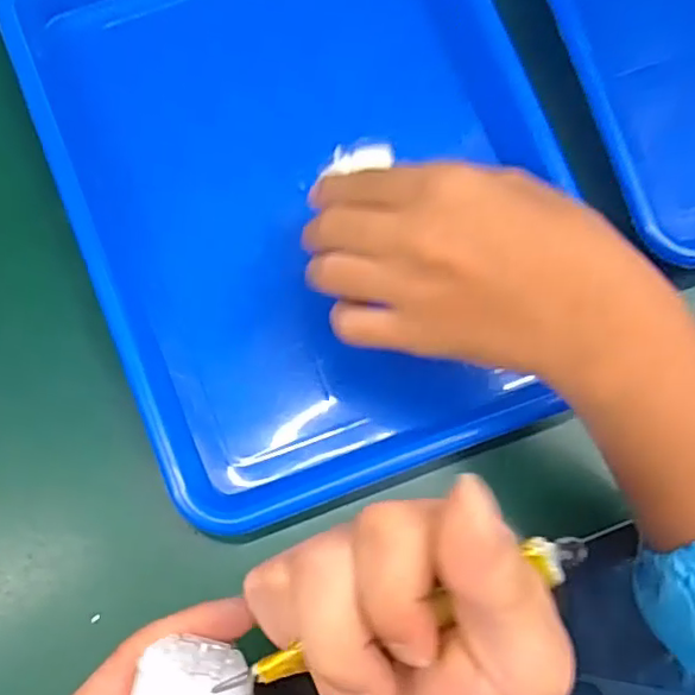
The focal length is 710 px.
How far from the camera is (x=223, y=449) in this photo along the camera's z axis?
1.181ft

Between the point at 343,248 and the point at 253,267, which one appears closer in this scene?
the point at 343,248

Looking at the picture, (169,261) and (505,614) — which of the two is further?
(169,261)

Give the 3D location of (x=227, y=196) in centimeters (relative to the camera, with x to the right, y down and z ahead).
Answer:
(-7.2, -8.3, 42.9)

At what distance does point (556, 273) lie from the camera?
28.9 centimetres

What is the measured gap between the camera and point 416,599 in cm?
18.6

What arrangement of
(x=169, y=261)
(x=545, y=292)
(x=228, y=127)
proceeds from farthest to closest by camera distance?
(x=228, y=127), (x=169, y=261), (x=545, y=292)

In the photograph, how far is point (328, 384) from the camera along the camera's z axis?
1.295ft

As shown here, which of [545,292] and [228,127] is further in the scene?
[228,127]

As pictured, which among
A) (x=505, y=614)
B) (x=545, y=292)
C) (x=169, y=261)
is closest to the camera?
(x=505, y=614)

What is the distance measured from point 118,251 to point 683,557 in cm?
30.2

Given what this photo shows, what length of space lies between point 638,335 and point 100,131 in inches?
11.57

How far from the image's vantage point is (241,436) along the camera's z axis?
36.9 centimetres

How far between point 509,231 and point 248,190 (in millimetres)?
193

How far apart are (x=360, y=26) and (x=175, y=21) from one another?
0.107 meters

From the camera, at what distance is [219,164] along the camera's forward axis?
0.435 m

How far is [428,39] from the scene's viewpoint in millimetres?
454

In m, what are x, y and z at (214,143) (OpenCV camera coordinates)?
(-0.080, -0.114, 0.439)

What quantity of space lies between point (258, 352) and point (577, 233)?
0.174 m

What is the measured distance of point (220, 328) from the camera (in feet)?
1.286

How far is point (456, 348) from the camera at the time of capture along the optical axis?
30.1 cm

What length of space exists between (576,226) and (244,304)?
180 mm

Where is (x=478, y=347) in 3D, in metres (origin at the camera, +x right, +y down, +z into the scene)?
(0.051, 0.003, 0.299)
